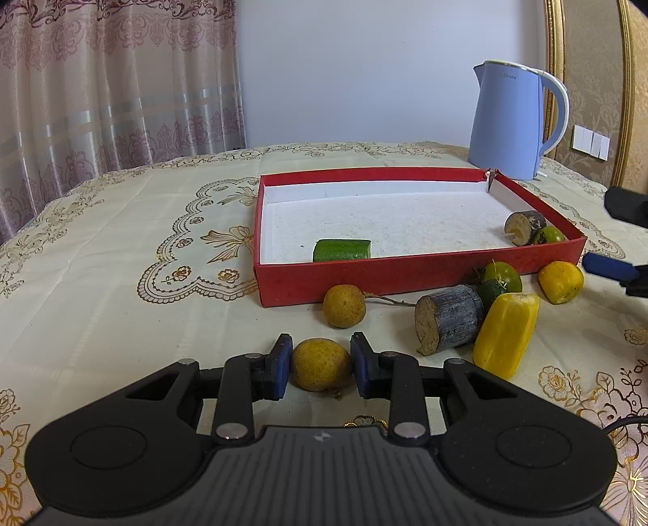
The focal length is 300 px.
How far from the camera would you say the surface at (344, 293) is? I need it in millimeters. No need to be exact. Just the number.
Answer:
181
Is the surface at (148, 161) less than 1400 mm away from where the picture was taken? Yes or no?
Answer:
Yes.
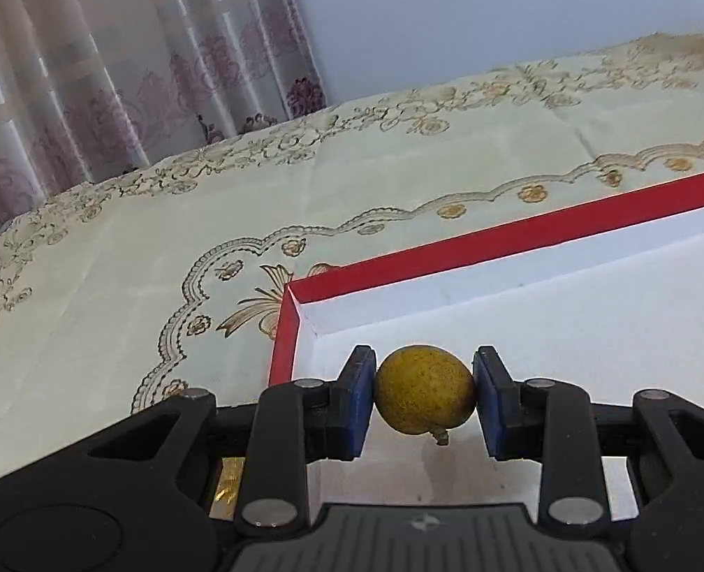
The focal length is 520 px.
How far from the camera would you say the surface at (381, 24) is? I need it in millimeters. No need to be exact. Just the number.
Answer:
1104
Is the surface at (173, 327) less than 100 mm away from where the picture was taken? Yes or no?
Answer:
No.
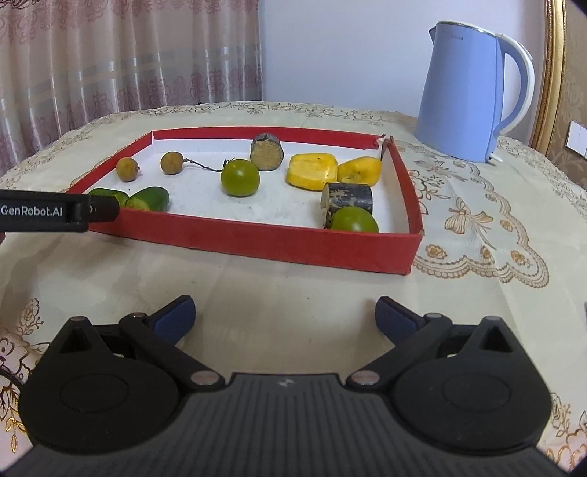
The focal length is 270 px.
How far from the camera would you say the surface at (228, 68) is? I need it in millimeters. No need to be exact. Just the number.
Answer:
1127
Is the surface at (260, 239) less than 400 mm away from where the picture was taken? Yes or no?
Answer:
Yes.
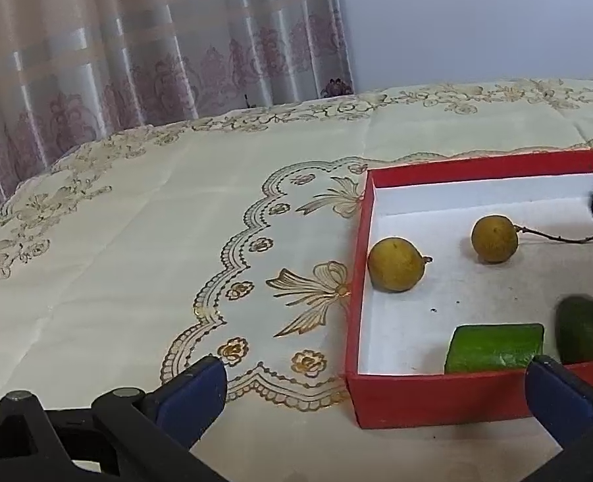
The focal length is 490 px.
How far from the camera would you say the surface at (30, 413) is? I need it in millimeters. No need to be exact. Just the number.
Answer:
85
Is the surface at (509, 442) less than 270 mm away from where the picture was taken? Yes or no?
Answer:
Yes.
